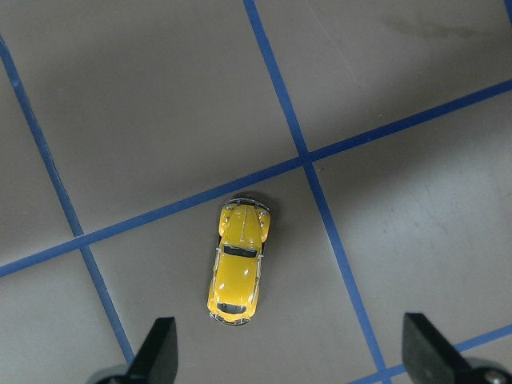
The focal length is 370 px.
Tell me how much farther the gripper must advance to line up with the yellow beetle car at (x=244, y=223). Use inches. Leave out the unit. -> 6.9
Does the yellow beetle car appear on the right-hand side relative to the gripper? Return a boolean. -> False
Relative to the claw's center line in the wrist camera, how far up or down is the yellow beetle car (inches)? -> up by 0.5
